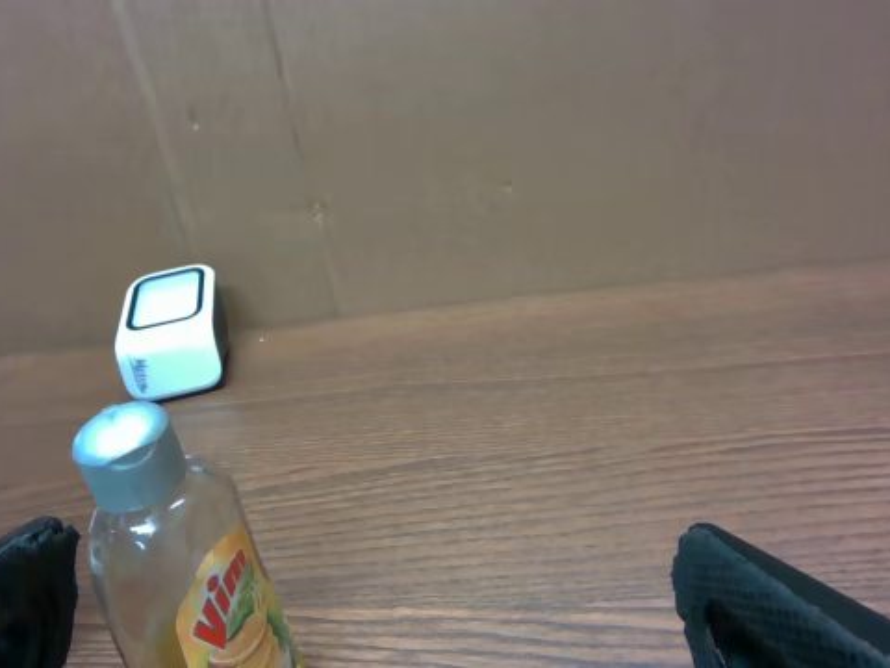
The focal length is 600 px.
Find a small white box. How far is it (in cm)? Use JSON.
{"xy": [173, 336], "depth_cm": 53.6}
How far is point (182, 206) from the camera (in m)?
0.630
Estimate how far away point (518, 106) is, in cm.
53.9
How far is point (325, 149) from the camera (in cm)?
58.2
